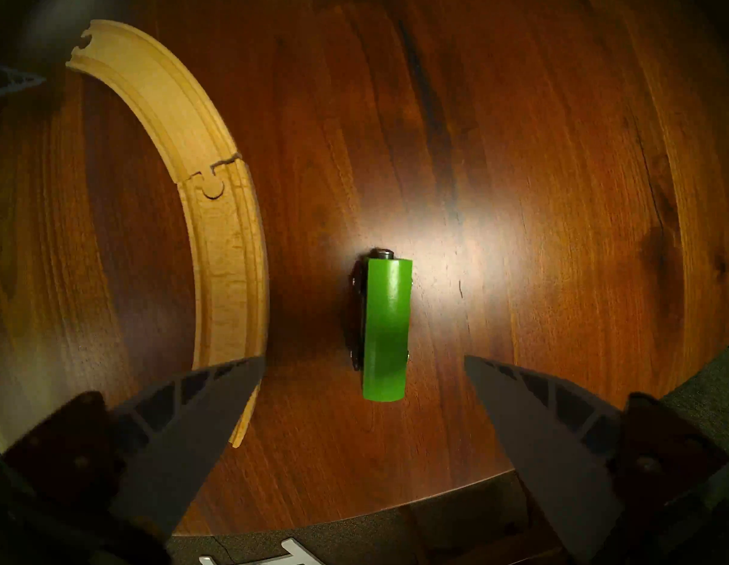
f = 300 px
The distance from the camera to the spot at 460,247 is 0.176 m.
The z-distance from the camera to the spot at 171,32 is 0.147 m.
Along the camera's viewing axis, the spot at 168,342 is 0.170 m out.
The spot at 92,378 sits 0.168 m from the camera.
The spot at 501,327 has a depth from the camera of 0.184 m.
